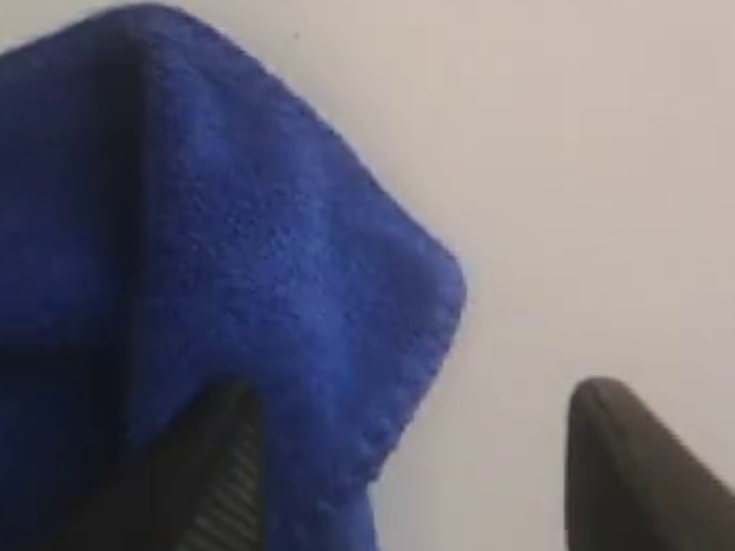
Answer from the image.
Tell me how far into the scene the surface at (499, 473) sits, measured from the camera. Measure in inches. 6.7
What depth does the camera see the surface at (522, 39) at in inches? 6.6
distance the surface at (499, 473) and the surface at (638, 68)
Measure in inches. 2.7
